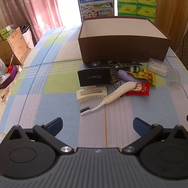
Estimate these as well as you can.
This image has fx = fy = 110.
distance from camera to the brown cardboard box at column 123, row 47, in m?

0.341

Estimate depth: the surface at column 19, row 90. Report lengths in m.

0.382

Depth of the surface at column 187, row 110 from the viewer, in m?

0.250

